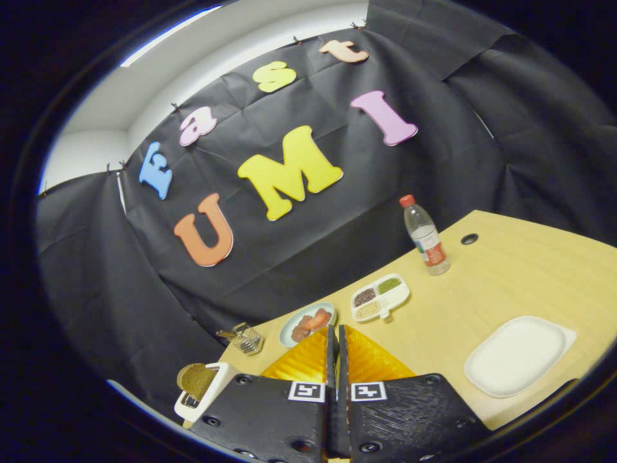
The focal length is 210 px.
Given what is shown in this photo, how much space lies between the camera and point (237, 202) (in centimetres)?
84.5

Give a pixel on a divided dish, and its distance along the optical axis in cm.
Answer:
(380,297), 49.1 cm

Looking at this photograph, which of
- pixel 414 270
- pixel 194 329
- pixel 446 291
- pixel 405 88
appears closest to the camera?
pixel 446 291

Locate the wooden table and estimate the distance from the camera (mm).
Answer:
[506, 276], 256 mm

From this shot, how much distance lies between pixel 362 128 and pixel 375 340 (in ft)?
2.731

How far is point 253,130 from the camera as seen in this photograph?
78.5 cm

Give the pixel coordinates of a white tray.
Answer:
(515, 355)

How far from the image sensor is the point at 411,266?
1.857 feet

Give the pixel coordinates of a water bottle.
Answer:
(427,236)

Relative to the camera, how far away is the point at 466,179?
0.670 meters

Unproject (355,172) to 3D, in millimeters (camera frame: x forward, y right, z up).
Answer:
(761, 174, 264)

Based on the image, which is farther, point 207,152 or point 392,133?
point 207,152

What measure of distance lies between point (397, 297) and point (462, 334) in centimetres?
22.0

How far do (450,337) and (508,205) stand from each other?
0.871 m

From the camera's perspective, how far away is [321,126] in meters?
0.750

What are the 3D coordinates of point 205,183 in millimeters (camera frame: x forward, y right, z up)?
(854, -486, 250)

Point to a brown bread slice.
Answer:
(196, 379)

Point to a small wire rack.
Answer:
(244, 337)

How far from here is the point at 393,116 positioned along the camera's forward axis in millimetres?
680

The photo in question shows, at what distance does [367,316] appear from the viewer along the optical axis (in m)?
0.450

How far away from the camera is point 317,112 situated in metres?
0.739

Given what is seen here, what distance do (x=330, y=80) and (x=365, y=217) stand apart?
0.744 m
